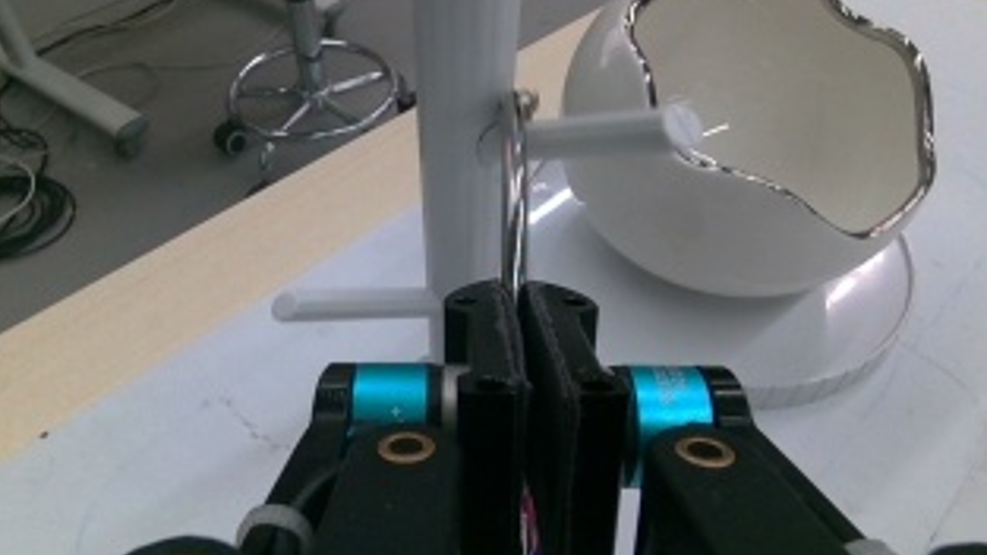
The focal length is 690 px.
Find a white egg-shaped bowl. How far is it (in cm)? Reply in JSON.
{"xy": [752, 212], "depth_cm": 21.1}
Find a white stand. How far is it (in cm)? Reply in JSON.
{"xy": [70, 93], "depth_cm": 146.4}
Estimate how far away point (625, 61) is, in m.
0.220
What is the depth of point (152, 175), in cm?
138.1
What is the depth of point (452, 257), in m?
0.172
